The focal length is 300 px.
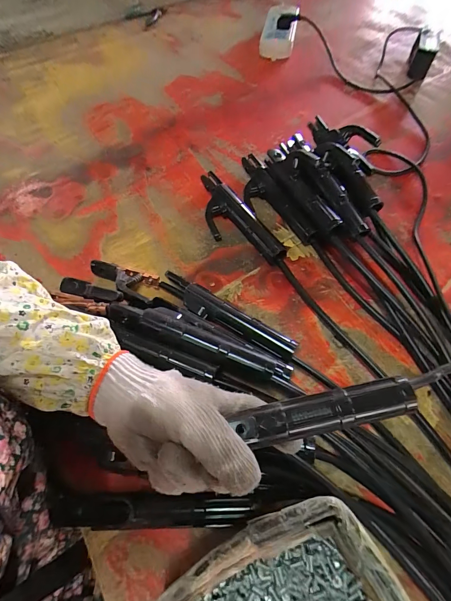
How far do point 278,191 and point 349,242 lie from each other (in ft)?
0.429

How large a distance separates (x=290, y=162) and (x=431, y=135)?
13.00 inches

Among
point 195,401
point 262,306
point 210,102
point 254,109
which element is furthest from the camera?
point 210,102

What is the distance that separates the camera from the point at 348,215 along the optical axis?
40.8cm

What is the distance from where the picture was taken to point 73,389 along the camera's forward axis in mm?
250

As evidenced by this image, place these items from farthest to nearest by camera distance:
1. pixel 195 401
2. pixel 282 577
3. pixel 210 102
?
pixel 210 102
pixel 282 577
pixel 195 401

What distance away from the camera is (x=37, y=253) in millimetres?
443

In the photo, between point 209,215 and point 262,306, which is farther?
point 209,215

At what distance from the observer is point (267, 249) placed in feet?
1.387

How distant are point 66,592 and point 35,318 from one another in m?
0.288

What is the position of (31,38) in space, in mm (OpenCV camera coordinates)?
(-489, -660, 767)

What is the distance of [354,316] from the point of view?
0.396m

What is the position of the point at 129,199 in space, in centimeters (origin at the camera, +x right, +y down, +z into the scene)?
(-16.0, -16.8, 50.5)

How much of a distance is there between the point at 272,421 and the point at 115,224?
1.277 ft

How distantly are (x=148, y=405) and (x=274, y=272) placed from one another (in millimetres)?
266

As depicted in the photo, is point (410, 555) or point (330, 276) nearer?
point (410, 555)

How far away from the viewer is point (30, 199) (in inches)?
20.05

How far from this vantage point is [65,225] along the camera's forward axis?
0.486m

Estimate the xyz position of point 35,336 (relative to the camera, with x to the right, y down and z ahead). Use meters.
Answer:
(-0.163, 0.031, 0.261)

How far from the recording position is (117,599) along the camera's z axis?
27.0 cm

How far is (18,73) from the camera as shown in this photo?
0.697 meters

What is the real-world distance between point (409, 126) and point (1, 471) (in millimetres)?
780

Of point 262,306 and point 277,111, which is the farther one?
point 277,111
